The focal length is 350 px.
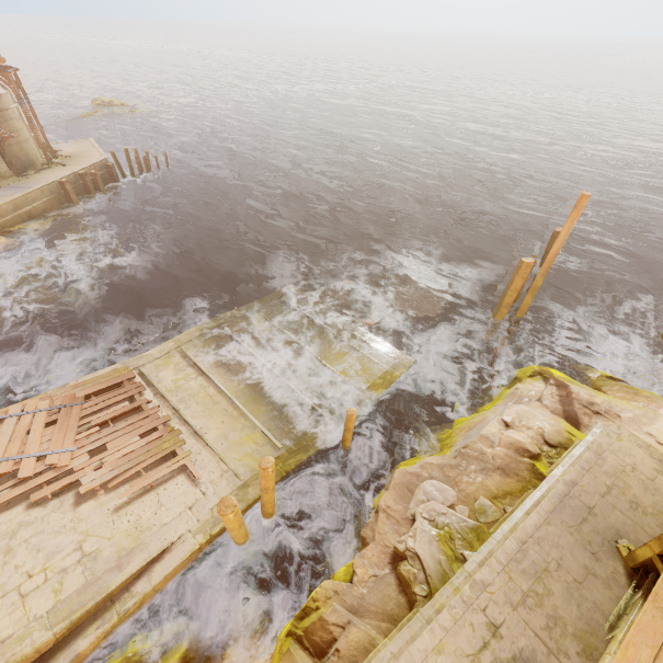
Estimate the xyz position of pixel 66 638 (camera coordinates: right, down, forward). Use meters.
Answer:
(-4.92, 5.70, 6.52)

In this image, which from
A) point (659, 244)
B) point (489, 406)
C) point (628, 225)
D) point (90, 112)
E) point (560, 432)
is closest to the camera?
point (560, 432)

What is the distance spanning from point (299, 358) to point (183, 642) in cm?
798

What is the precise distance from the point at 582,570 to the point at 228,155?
38.5m

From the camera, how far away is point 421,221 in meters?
23.9

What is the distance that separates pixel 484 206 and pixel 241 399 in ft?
77.7

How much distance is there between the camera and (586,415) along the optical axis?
9684 mm

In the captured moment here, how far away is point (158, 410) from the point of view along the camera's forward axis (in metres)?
10.4

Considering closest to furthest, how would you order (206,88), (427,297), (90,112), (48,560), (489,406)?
(48,560) < (489,406) < (427,297) < (90,112) < (206,88)

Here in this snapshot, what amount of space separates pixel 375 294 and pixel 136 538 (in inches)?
495

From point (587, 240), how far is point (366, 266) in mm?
14934

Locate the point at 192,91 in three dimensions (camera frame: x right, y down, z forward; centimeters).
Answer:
(-2466, -4255, 6307)

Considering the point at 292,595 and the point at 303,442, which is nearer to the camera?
the point at 292,595

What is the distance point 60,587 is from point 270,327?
932 centimetres

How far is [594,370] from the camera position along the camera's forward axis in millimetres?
12188

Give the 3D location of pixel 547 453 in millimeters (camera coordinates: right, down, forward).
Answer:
(5341, 3011, 8562)

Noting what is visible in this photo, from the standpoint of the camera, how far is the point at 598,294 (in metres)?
17.7

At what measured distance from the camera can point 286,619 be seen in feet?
24.7

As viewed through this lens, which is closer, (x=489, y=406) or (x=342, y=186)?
(x=489, y=406)

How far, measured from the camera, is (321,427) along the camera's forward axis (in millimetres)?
10442

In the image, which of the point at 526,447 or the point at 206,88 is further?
the point at 206,88

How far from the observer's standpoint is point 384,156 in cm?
3547

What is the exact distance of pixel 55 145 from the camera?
27.1 meters
